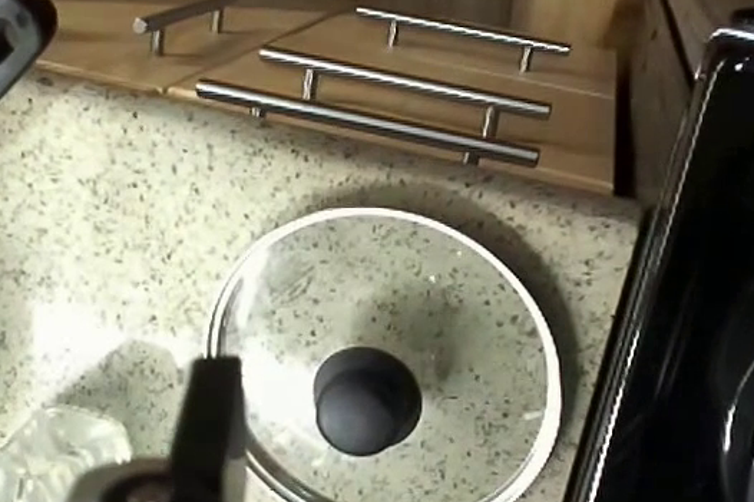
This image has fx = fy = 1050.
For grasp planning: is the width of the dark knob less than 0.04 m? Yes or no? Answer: no
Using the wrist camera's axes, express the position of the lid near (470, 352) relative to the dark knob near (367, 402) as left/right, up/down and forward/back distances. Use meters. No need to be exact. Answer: 0.05 m right, 0.02 m up and 0.04 m forward
